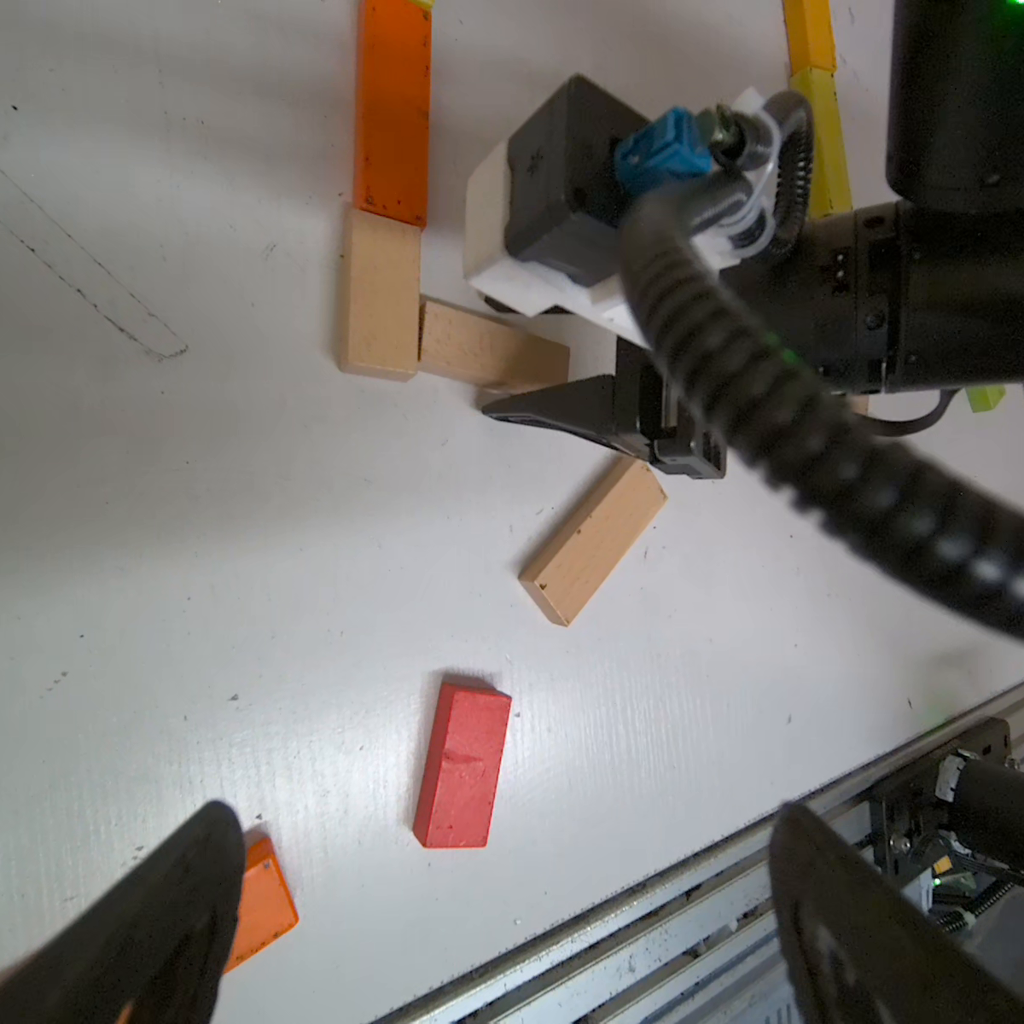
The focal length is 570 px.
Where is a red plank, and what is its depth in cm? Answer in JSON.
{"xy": [460, 765], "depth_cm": 24.0}
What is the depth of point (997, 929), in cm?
47.9
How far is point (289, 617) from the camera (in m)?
0.222
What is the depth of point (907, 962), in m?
0.064
